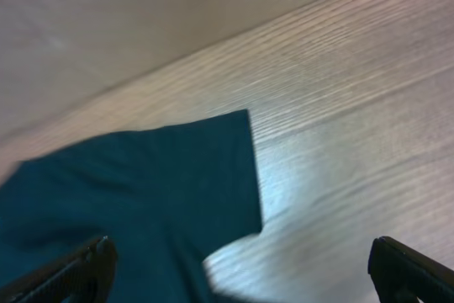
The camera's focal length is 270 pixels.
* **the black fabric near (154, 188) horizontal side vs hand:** left
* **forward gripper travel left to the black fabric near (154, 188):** 234 mm
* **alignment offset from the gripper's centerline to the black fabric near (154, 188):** left by 118 mm, down by 125 mm
